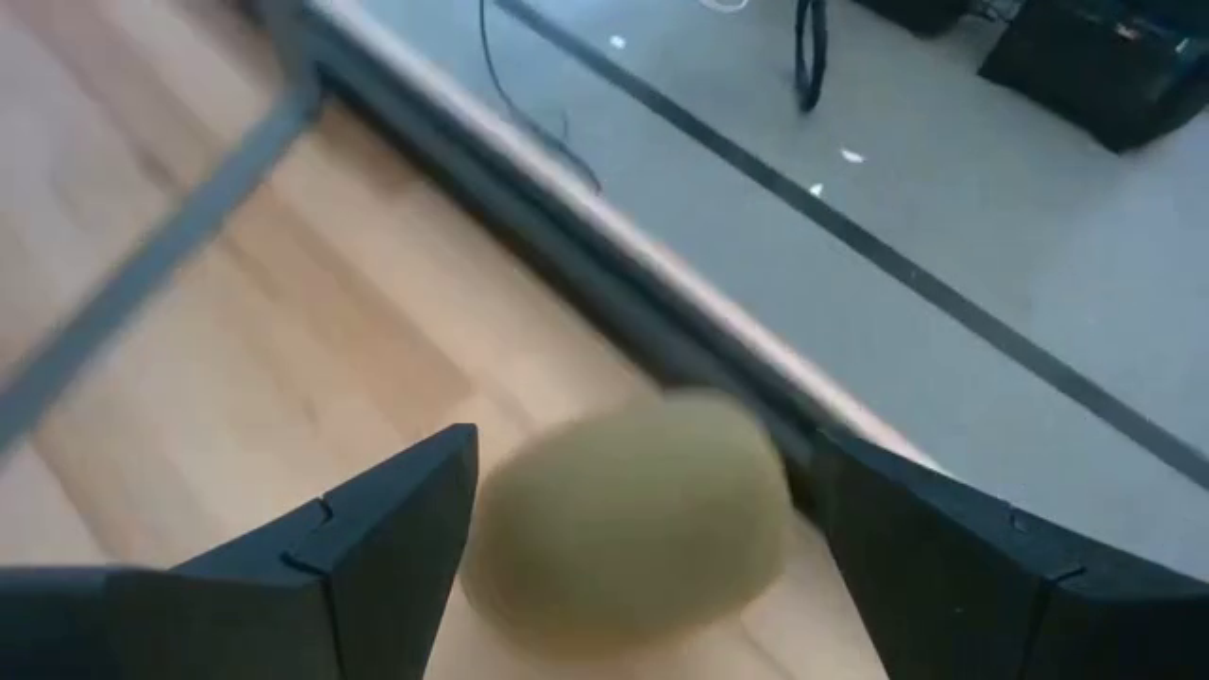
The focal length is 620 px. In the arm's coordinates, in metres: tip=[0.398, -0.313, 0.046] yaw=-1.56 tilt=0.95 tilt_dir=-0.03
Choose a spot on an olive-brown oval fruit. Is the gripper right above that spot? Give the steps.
Olive-brown oval fruit: pixel (631, 527)
Going straight down, the gripper lands at: (651, 468)
Error right in the picture ≈ -0.003 m
Error up in the picture ≈ -0.011 m
Picture right, in the arm's axes = (cos(yaw), sin(yaw)) = (cos(-1.56), sin(-1.56)) = (0.011, -1.000)
Picture up, in the arm's axes = (-sin(yaw), cos(yaw)) = (1.000, 0.011)
Move = error right × picture right + error up × picture up = -0.003 × (0.011, -1.000) + (-0.011) × (1.000, 0.011) = (-0.011, 0.003) m
New position = tip + move = (0.398, -0.313) + (-0.011, 0.003) = (0.387, -0.310) m
Length of the move = √((-0.011)² + 0.003²) = 0.011 m
Lined up (within 0.02 m)? 0.011 < 0.02, so yes
